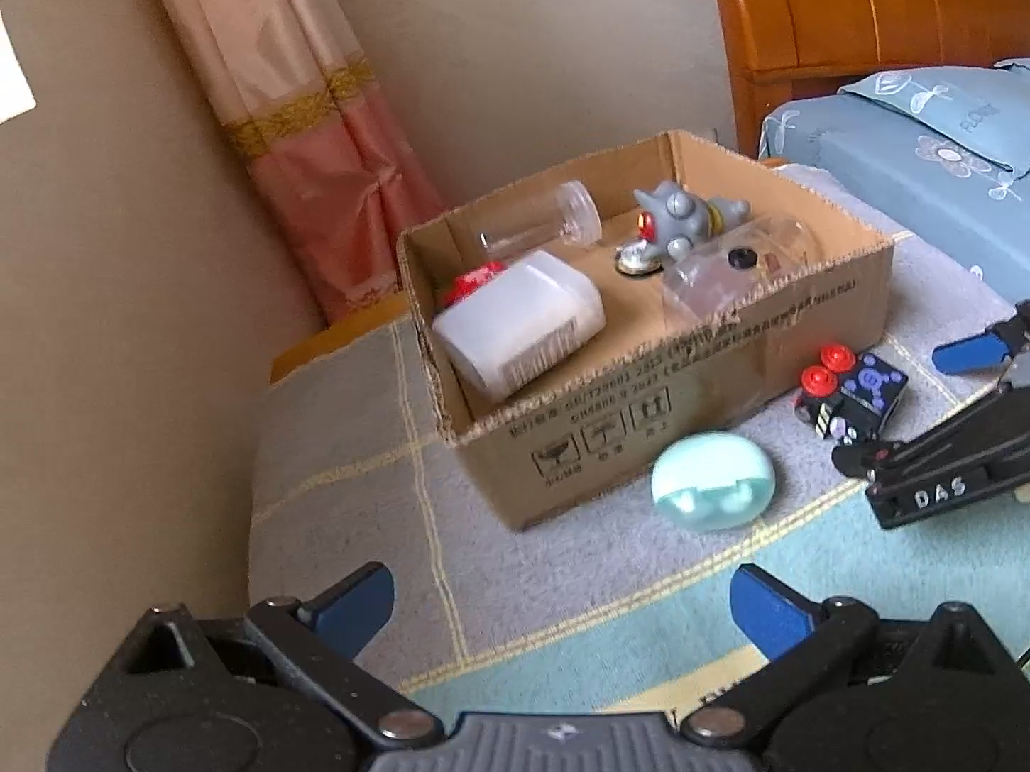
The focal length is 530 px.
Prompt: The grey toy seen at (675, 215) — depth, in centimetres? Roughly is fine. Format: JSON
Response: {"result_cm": 30}

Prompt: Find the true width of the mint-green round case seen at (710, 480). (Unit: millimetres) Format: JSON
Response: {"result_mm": 59}

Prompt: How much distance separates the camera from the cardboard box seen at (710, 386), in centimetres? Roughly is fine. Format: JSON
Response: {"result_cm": 24}

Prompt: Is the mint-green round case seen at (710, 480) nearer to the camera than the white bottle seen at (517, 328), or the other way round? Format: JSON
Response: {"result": "mint-green round case"}

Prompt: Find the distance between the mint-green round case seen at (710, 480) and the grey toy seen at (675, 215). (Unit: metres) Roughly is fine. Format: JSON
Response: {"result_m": 0.17}

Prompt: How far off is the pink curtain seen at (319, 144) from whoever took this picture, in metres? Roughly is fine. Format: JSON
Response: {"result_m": 0.56}

